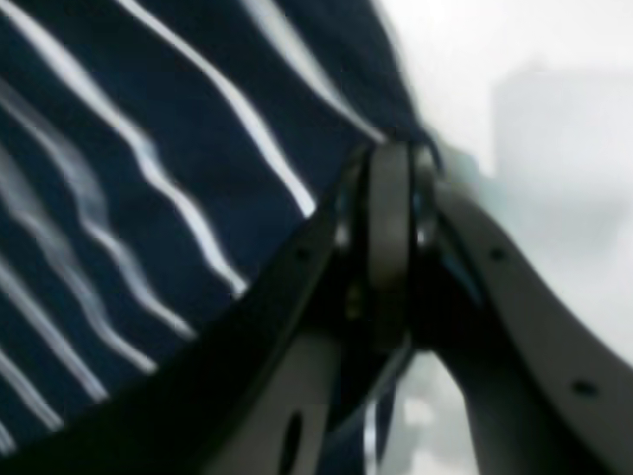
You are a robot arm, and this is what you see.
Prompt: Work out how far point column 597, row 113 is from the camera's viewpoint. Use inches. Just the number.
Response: 4.1

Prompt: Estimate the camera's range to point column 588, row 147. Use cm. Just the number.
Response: 10.7

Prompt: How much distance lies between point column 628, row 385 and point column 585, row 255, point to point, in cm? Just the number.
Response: 7.4

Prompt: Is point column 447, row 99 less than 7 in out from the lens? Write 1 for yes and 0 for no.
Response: 1

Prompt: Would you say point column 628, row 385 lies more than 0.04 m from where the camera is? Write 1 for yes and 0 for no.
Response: 1

